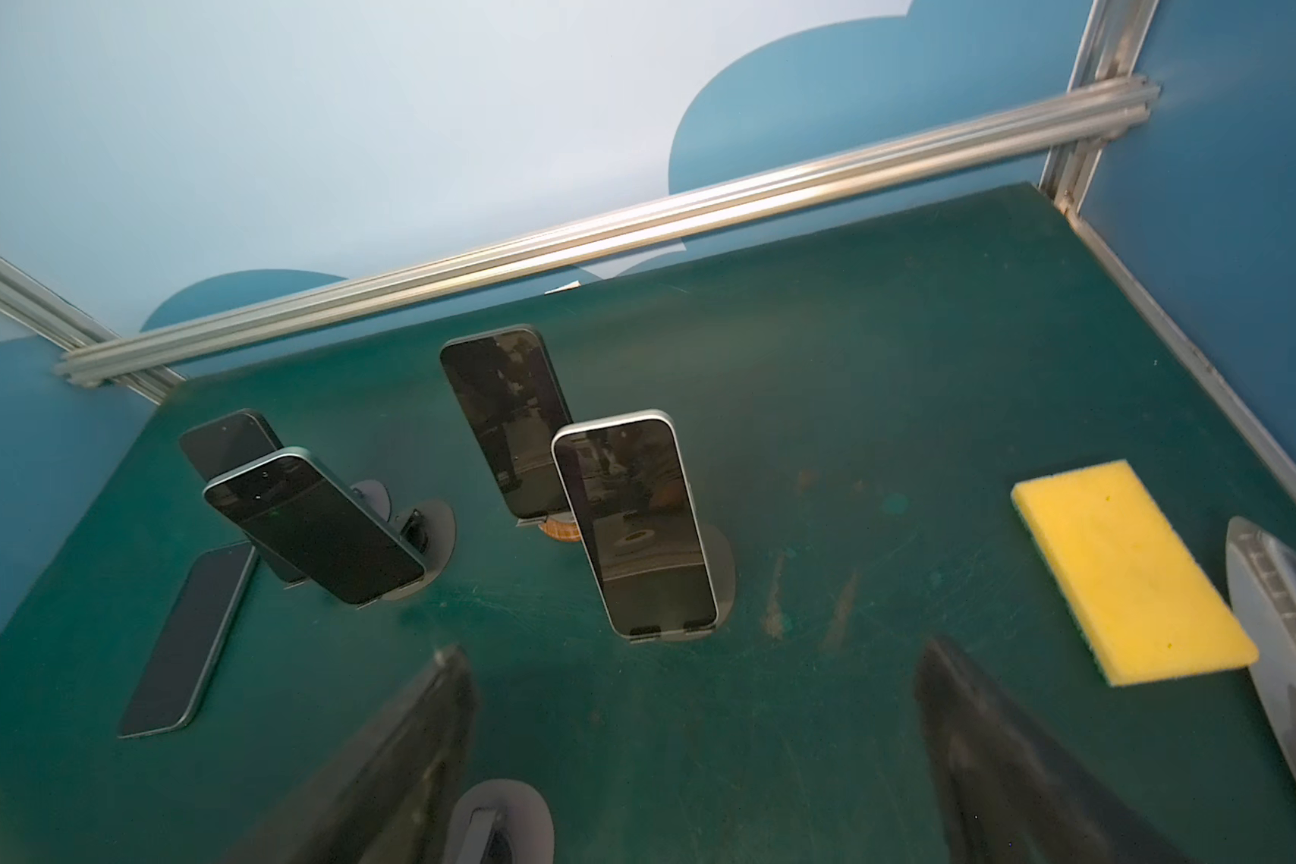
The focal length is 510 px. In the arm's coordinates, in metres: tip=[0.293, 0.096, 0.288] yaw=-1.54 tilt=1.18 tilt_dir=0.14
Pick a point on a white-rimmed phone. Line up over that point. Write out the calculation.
White-rimmed phone: at (617, 457)
Where the gripper would land: (800, 782)
Offset right in the image ≈ -0.069 m
Offset up in the image ≈ 0.130 m
Image right, in the arm's axes = (cos(yaw), sin(yaw)) = (cos(-1.54), sin(-1.54)) = (0.031, -1.000)
Image up, in the arm's axes = (-sin(yaw), cos(yaw)) = (1.000, 0.031)
Move = offset right × image right + offset up × image up = -0.069 × (0.031, -1.000) + 0.130 × (1.000, 0.031) = (0.128, 0.073) m
New position = tip + move = (0.293, 0.096) + (0.128, 0.073) = (0.421, 0.169) m
Length of the move = √(0.128² + 0.073²) = 0.147 m
Already lined up (within 0.02 m)? 0.147 ≥ 0.02, so no
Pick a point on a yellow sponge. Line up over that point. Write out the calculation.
Yellow sponge: at (1159, 624)
Where the gripper would land: (800, 782)
Offset right in the image ≈ 0.209 m
Offset up in the image ≈ 0.060 m
Image right, in the arm's axes = (cos(yaw), sin(yaw)) = (cos(-1.54), sin(-1.54)) = (0.031, -1.000)
Image up, in the arm's axes = (-sin(yaw), cos(yaw)) = (1.000, 0.031)
Move = offset right × image right + offset up × image up = 0.209 × (0.031, -1.000) + 0.060 × (1.000, 0.031) = (0.066, -0.207) m
New position = tip + move = (0.293, 0.096) + (0.066, -0.207) = (0.359, -0.111) m
Length of the move = √(0.066² + (-0.207)²) = 0.217 m
Already lined up (within 0.02 m)? 0.217 ≥ 0.02, so no
